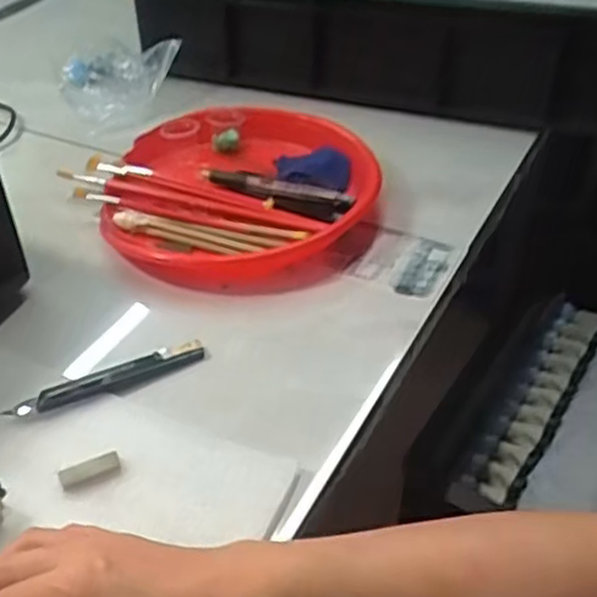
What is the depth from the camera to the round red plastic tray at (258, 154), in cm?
67.4
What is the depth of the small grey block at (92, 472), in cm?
45.2
